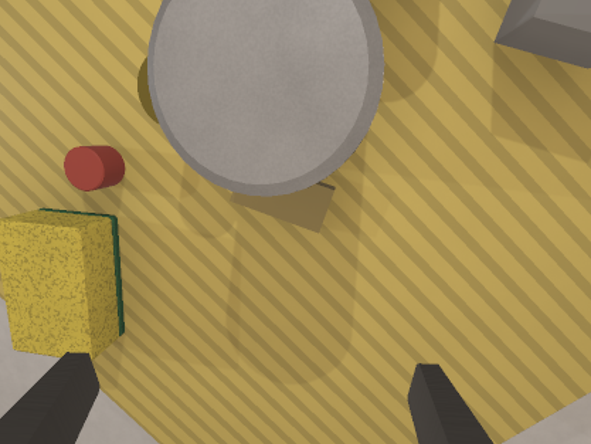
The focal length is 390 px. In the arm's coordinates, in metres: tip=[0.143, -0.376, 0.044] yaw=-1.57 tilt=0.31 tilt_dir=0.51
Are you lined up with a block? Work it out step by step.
Block: at (292, 204)
Where the gripper would land: (303, 254)
Gap right in the image: about -0.006 m
Gap up in the image: about 0.034 m
Image right, in the arm's axes = (cos(yaw), sin(yaw)) = (cos(-1.57), sin(-1.57)) = (0.001, -1.000)
Image up, in the arm's axes = (-sin(yaw), cos(yaw)) = (1.000, 0.001)
Move = gap right * image right + gap up * image up = -0.006 * (0.001, -1.000) + 0.034 * (1.000, 0.001) = (0.034, 0.006) m
New position = tip + move = (0.143, -0.376) + (0.034, 0.006) = (0.177, -0.370) m
Distance to move = sqrt(0.034^2 + 0.006^2) = 0.035 m
Lined up (within 0.02 m)? 0.035 >= 0.02, so no
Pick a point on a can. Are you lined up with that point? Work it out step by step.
Can: at (265, 74)
Where the gripper would land: (303, 254)
Gap right in the image: about 0.002 m
Gap up in the image: about 0.088 m
Image right, in the arm's axes = (cos(yaw), sin(yaw)) = (cos(-1.57), sin(-1.57)) = (0.001, -1.000)
Image up, in the arm's axes = (-sin(yaw), cos(yaw)) = (1.000, 0.001)
Move = gap right * image right + gap up * image up = 0.002 * (0.001, -1.000) + 0.088 * (1.000, 0.001) = (0.088, -0.002) m
New position = tip + move = (0.143, -0.376) + (0.088, -0.002) = (0.231, -0.378) m
Distance to move = sqrt(0.088^2 + (-0.002)^2) = 0.088 m
Lined up (within 0.02 m)? 0.088 >= 0.02, so no
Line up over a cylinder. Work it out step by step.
Cylinder: at (94, 168)
Where the gripper would land: (303, 254)
Gap right in the image: about -0.121 m
Gap up in the image: about 0.050 m
Image right, in the arm's axes = (cos(yaw), sin(yaw)) = (cos(-1.57), sin(-1.57)) = (0.001, -1.000)
Image up, in the arm's axes = (-sin(yaw), cos(yaw)) = (1.000, 0.001)
Move = gap right * image right + gap up * image up = -0.121 * (0.001, -1.000) + 0.050 * (1.000, 0.001) = (0.050, 0.121) m
New position = tip + move = (0.143, -0.376) + (0.050, 0.121) = (0.193, -0.255) m
Distance to move = sqrt(0.050^2 + 0.121^2) = 0.131 m
Lined up before moving (within 0.02 m)? 0.131 >= 0.02, so no
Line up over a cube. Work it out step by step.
Cube: at (578, 14)
Where the gripper would land: (303, 254)
Gap right in the image: about 0.106 m
Gap up in the image: about 0.120 m
Image right, in the arm's axes = (cos(yaw), sin(yaw)) = (cos(-1.57), sin(-1.57)) = (0.001, -1.000)
Image up, in the arm's axes = (-sin(yaw), cos(yaw)) = (1.000, 0.001)
Move = gap right * image right + gap up * image up = 0.106 * (0.001, -1.000) + 0.120 * (1.000, 0.001) = (0.120, -0.106) m
New position = tip + move = (0.143, -0.376) + (0.120, -0.106) = (0.263, -0.482) m
Distance to move = sqrt(0.120^2 + (-0.106)^2) = 0.160 m
Lined up before moving (within 0.02 m)? 0.160 >= 0.02, so no
